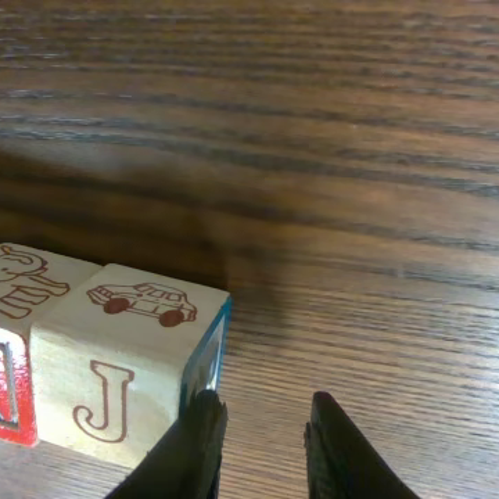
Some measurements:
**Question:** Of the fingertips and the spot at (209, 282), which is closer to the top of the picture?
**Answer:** The spot at (209, 282).

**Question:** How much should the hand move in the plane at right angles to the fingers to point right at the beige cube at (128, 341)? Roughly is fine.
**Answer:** Left: 24 mm; up: 21 mm.

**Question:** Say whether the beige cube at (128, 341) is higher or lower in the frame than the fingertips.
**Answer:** Higher.

